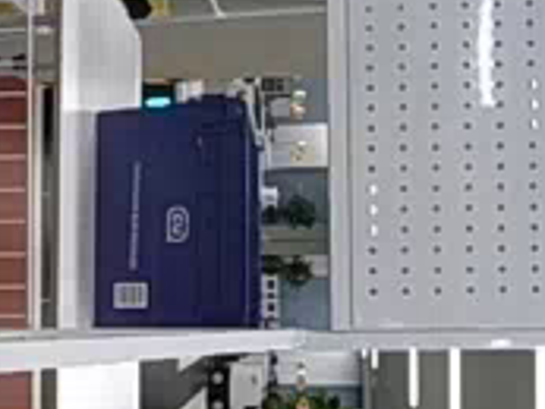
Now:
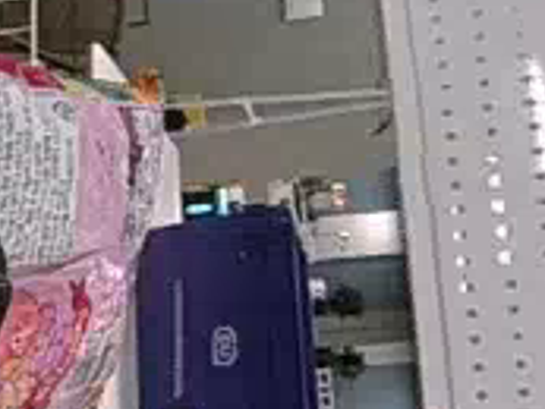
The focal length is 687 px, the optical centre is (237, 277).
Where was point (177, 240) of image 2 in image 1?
[136, 123]
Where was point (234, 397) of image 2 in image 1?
[184, 271]
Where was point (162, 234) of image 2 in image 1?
[118, 116]
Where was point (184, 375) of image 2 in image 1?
[138, 250]
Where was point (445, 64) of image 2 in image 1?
out of view
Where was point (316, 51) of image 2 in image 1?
out of view
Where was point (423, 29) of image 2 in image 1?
out of view
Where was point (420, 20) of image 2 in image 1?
out of view
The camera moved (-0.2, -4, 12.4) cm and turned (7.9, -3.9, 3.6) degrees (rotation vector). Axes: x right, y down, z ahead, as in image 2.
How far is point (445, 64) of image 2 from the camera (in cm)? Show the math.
In image 1: out of view, so can't triangulate
Depth: about 43.7 cm
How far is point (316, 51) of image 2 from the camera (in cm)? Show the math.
In image 1: out of view, so can't triangulate
Depth: about 223.3 cm
